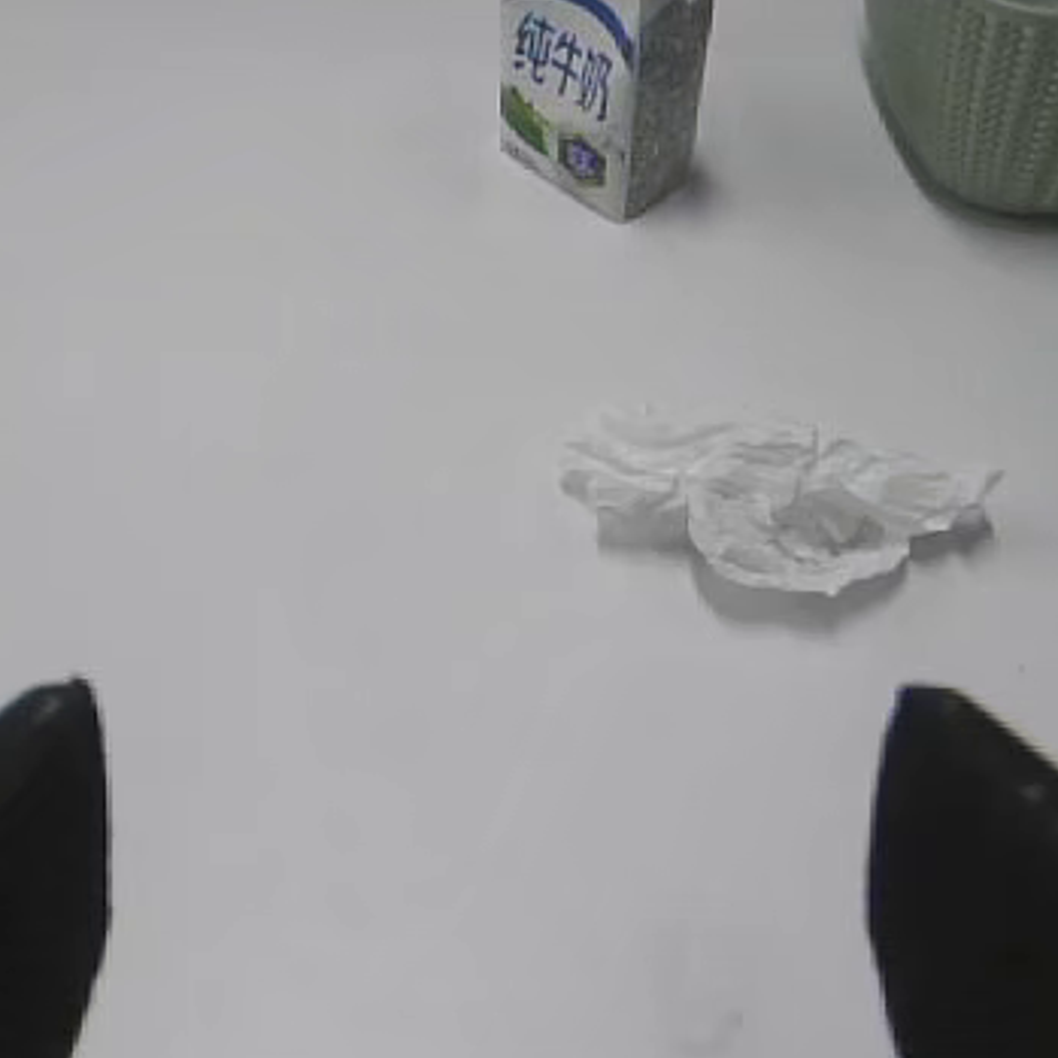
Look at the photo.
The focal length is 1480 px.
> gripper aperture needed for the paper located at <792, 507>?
Width-wise, the paper located at <792, 507> comes in at 48 millimetres.
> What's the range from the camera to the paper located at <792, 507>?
Looking through the camera, the paper located at <792, 507> is about 423 millimetres away.
